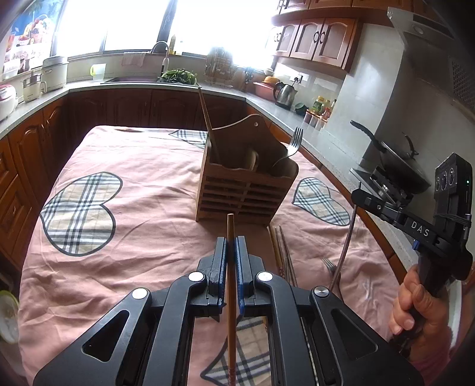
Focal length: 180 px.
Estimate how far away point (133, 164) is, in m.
0.39
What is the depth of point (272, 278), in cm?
7.4
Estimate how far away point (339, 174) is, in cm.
58.0
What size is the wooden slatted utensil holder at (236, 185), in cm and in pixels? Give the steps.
Physical size ≈ 18.7 cm
Edge pixels: (245, 222), (250, 115)
Apparent size = √((250 - 245)² + (222 - 115)²) = 107 px
